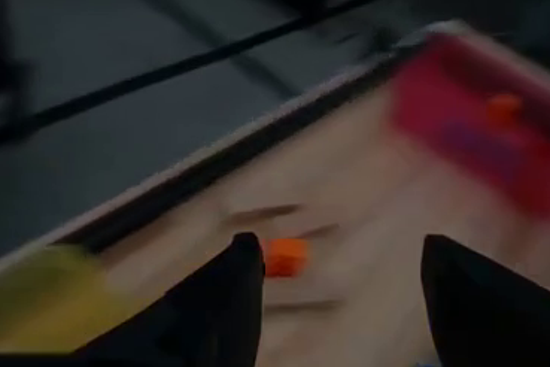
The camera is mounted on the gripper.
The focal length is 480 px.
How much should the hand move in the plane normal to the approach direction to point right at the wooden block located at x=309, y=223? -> left by 7 mm and down by 137 mm
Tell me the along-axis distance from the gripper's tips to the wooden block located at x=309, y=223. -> 312 mm
